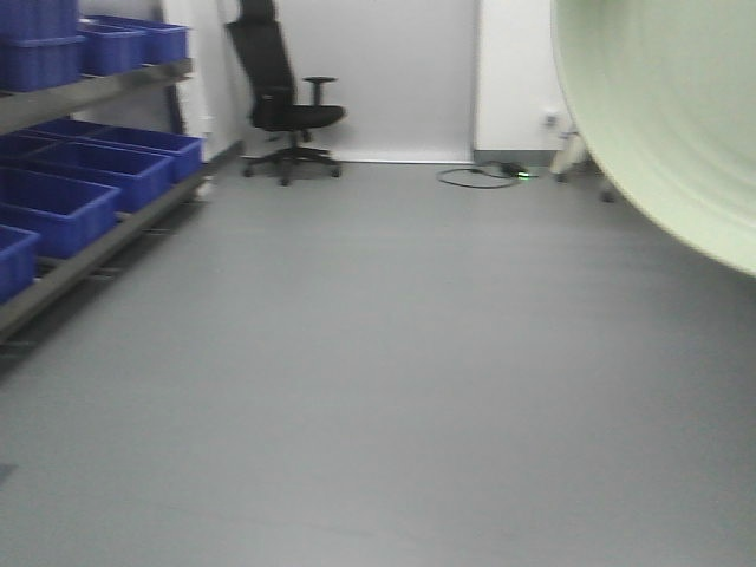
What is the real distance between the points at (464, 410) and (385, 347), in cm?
40.5
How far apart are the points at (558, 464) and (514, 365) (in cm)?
42.4
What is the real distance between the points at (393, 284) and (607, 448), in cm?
108.3
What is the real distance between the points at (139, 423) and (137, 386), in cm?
18.9
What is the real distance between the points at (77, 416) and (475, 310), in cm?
126.1
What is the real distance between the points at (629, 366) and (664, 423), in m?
0.313
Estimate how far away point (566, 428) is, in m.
1.469
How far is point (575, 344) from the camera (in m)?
1.839
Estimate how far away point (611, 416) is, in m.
1.488
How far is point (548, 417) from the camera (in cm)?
151.4
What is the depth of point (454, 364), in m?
1.761
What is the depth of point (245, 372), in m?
1.713
